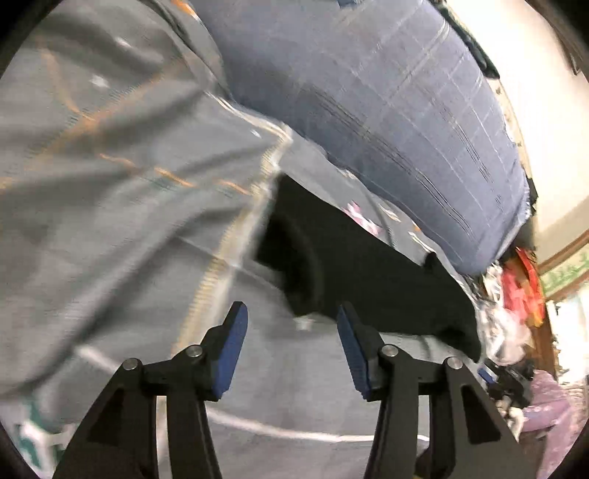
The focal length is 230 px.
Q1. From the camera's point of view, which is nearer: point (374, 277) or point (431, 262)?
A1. point (374, 277)

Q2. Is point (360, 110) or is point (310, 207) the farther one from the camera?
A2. point (360, 110)

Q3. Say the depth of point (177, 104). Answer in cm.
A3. ~18.7 cm

